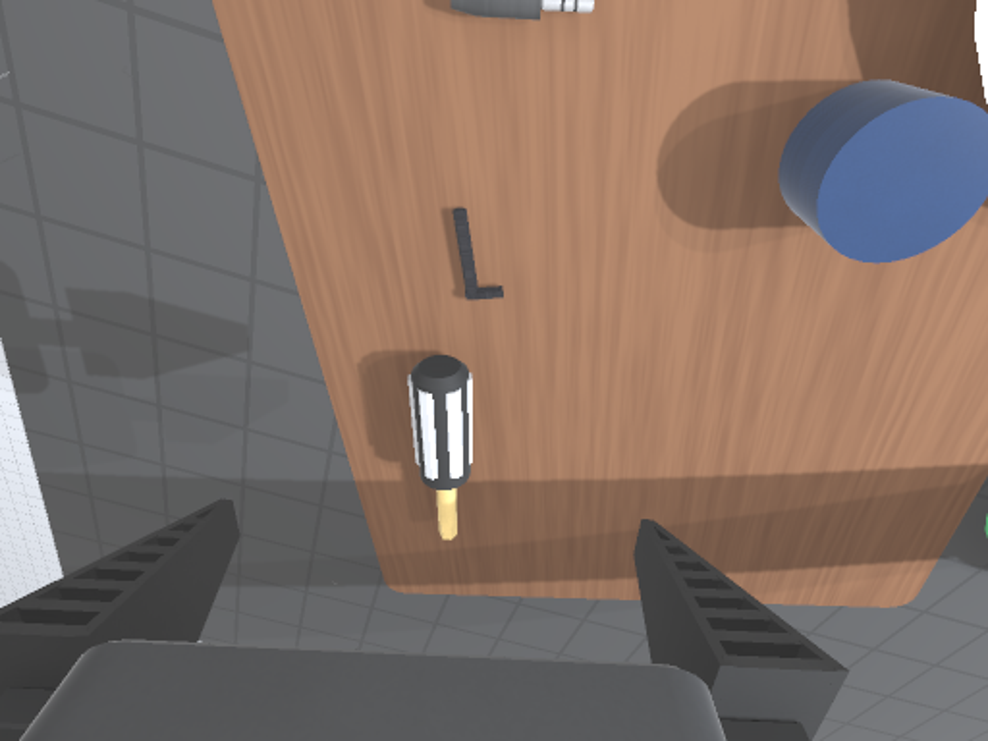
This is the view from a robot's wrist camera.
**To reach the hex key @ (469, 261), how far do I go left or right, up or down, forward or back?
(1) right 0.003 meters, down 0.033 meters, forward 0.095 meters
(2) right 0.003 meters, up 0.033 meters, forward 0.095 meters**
2

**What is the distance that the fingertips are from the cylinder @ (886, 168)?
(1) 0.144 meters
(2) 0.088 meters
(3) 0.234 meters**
1

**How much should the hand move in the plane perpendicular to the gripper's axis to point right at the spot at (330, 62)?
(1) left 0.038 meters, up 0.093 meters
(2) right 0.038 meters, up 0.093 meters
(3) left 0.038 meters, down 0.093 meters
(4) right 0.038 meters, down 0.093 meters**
1

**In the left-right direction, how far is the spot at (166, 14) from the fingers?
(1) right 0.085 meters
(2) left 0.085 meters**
2

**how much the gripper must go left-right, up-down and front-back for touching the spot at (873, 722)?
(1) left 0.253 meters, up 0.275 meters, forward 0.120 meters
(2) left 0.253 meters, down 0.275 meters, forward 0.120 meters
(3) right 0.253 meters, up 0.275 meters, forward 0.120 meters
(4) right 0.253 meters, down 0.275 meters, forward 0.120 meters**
4

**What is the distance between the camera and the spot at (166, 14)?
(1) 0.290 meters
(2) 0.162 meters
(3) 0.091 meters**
2

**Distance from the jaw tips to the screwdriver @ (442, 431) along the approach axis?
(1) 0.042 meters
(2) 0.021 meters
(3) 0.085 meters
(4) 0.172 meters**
3

